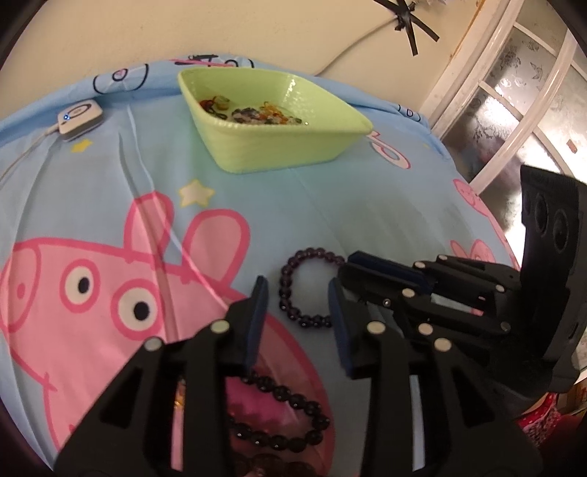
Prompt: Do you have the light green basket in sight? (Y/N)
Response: Y

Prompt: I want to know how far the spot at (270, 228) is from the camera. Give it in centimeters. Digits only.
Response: 15.5

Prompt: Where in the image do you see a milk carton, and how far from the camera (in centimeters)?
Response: Not in the image

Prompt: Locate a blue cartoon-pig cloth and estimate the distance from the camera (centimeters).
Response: (110, 205), 12.0 centimeters

